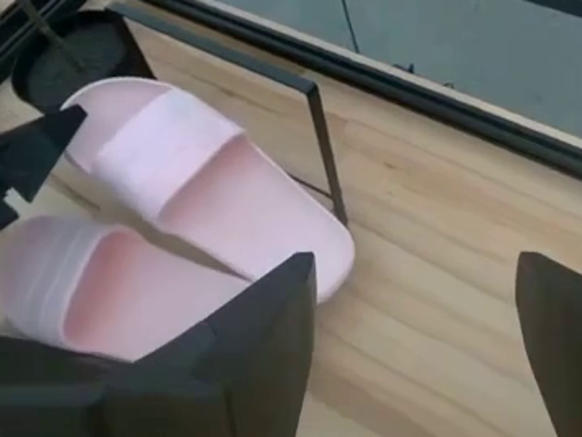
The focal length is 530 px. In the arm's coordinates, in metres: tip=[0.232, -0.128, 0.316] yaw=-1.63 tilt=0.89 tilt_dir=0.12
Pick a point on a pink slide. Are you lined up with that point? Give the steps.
Pink slide: at (175, 157)
Spot straight below the gripper: (479, 418)
Offset right in the picture ≈ -0.212 m
Offset up in the picture ≈ 0.176 m
Picture right, in the arm's axes = (cos(yaw), sin(yaw)) = (cos(-1.63), sin(-1.63)) = (-0.059, -0.998)
Picture up, in the arm's axes = (-sin(yaw), cos(yaw)) = (0.998, -0.059)
Move = offset right × picture right + offset up × picture up = -0.212 × (-0.059, -0.998) + 0.176 × (0.998, -0.059) = (0.188, 0.201) m
Target = tip + move = (0.232, -0.128) + (0.188, 0.201) = (0.420, 0.073) m
Distance to move = √(0.188² + 0.201²) = 0.275 m
Lined up (within 0.02 m)? 0.275 ≥ 0.02, so no
